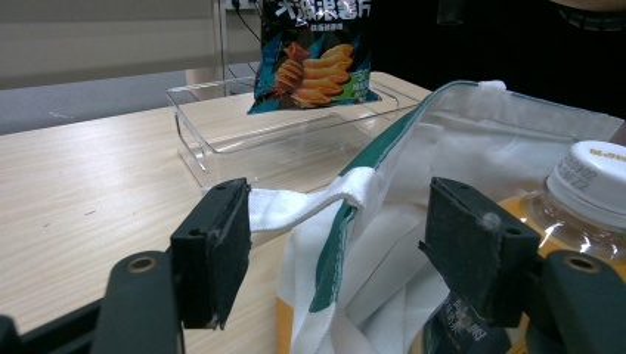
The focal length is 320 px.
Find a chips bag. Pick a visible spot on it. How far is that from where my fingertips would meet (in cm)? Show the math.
Where the fingertips would meet: pixel (342, 195), depth ≈ 11.2 cm
Chips bag: pixel (313, 56), depth ≈ 36.4 cm
Forward = object depth - fingertip depth = 36.4 - 11.2 = 25.2 cm
Right of the fingertips ≈ -0.8 cm
Down from the fingertips ≈ -14.3 cm
Total distance = √(forward² + right² + down²) = √(25.2² + (-0.8)² + (-14.3)²) = 29.0 cm
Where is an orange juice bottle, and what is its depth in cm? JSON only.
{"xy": [589, 183], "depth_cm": 10.5}
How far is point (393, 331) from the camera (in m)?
0.221
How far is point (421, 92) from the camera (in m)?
0.637
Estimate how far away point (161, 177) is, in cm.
34.2
